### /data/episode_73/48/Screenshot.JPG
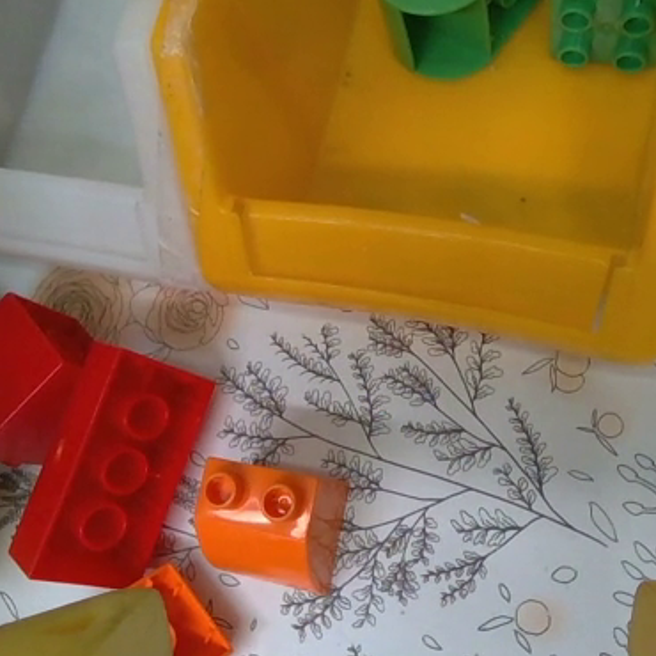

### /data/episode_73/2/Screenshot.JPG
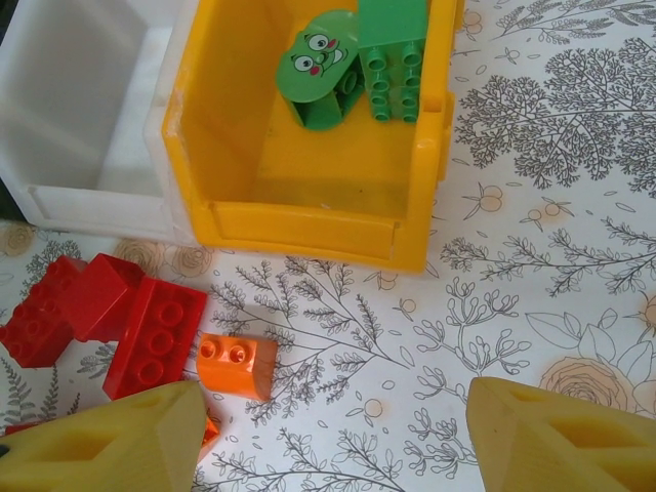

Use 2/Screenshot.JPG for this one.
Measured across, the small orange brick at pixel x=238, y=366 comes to 4 cm.
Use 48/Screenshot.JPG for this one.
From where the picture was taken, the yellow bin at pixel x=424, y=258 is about 17 cm away.
